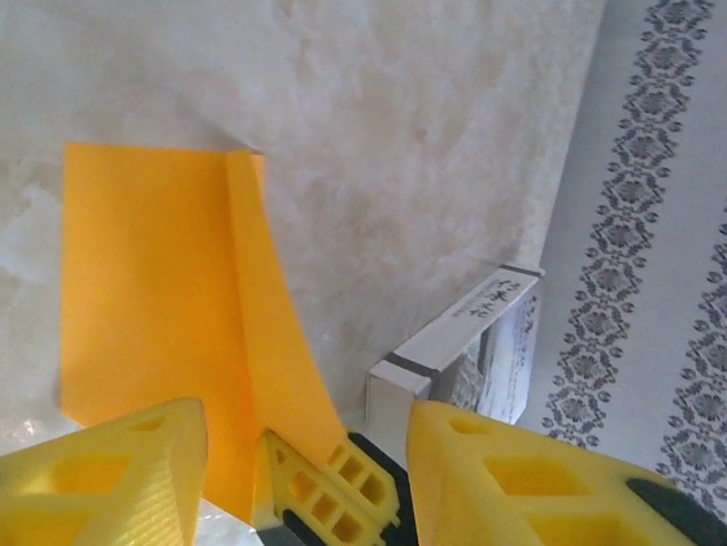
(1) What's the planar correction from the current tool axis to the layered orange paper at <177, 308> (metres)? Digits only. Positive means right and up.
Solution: (-0.055, -0.049)
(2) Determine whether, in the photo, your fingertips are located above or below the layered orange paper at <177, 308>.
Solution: below
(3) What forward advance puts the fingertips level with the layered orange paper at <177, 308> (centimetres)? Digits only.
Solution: 11.1
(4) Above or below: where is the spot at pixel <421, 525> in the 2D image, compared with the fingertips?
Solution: below
